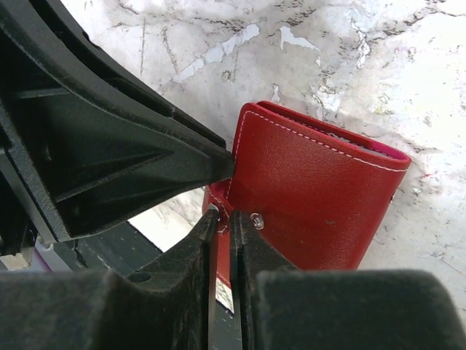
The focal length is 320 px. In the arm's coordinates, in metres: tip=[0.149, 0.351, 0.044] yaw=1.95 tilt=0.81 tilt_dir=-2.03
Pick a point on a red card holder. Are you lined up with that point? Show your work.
Red card holder: pixel (318, 175)
Where the gripper would land, going straight down: (261, 195)
Offset right in the picture ≈ 0.039 m
Offset up in the picture ≈ 0.024 m
Picture right, in the arm's axes = (cos(yaw), sin(yaw)) = (cos(1.95), sin(1.95)) = (-0.370, 0.929)
Picture up, in the arm's axes = (-sin(yaw), cos(yaw)) = (-0.929, -0.370)
Move = offset right * picture right + offset up * picture up = 0.039 * (-0.370, 0.929) + 0.024 * (-0.929, -0.370) = (-0.037, 0.027) m
Target = tip + move = (0.149, 0.351) + (-0.037, 0.027) = (0.112, 0.378) m
Distance to move = sqrt((-0.037)^2 + 0.027^2) = 0.046 m
Lined up (within 0.02 m)? 0.046 >= 0.02, so no
